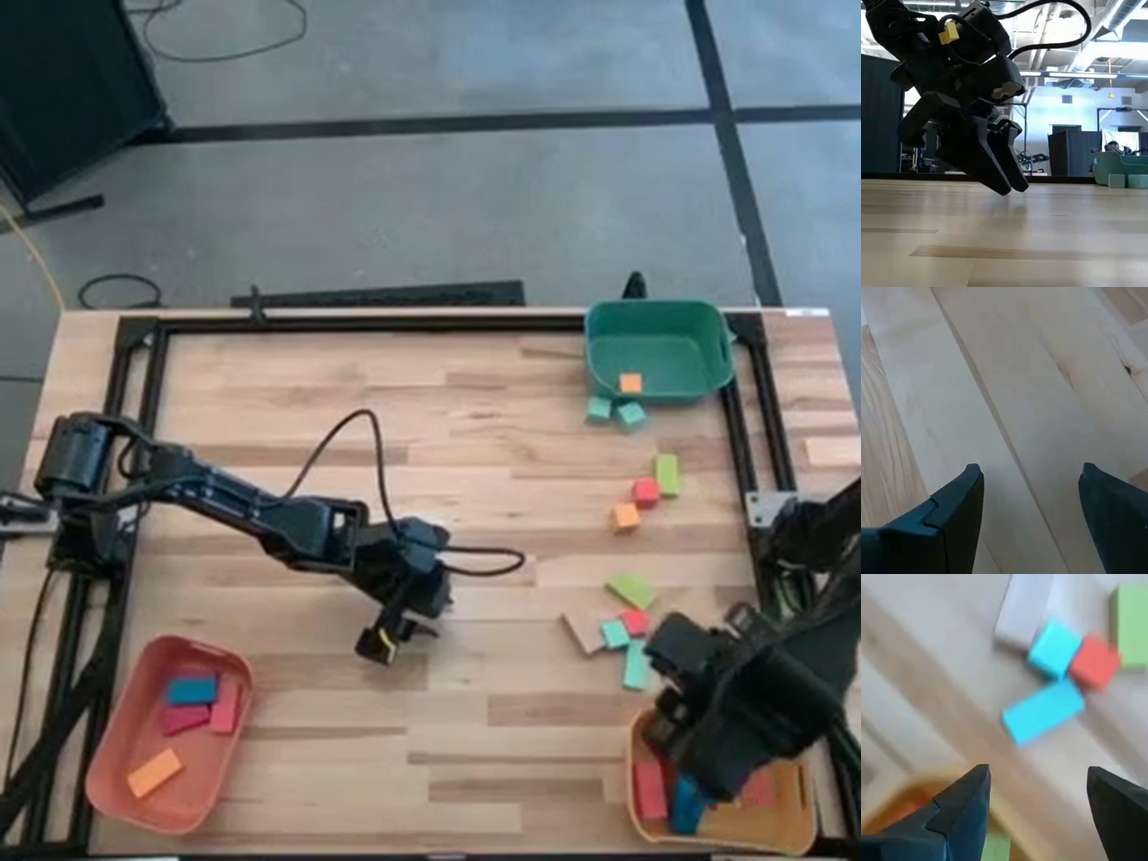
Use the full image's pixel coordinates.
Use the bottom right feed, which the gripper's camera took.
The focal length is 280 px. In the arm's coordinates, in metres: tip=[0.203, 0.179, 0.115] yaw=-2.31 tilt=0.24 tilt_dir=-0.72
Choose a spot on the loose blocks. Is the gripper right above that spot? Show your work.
Loose blocks: at (1055, 651)
Spot straight below the gripper: (1028, 737)
Error right in the image ~ 0.017 m
Error up in the image ~ 0.063 m
Image right, in the arm's axes = (cos(yaw), sin(yaw)) = (cos(-2.31), sin(-2.31)) = (-0.674, -0.739)
Image up, in the arm's axes = (-sin(yaw), cos(yaw)) = (0.739, -0.674)
Move = error right * image right + error up * image up = 0.017 * (-0.674, -0.739) + 0.063 * (0.739, -0.674) = (0.035, -0.055) m
Target = tip + move = (0.203, 0.179) + (0.035, -0.055) = (0.238, 0.124) m
Distance to move = sqrt(0.035**2 + (-0.055)**2) = 0.065 m
Lined up (within 0.02 m)? 0.065 >= 0.02, so no
